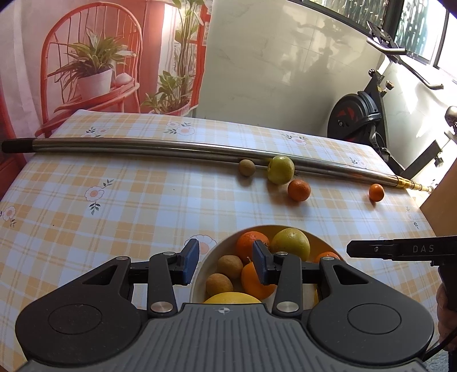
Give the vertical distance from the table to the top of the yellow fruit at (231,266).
It reaches 2.8 centimetres.

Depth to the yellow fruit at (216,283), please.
Maybe 19.0 centimetres.

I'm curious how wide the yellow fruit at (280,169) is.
Looks like 4.4 centimetres.

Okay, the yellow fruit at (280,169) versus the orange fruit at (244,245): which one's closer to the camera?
The orange fruit is closer.

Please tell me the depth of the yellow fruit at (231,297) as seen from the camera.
Roughly 15.9 centimetres.

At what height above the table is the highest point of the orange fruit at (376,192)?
Its top is 3.2 centimetres up.

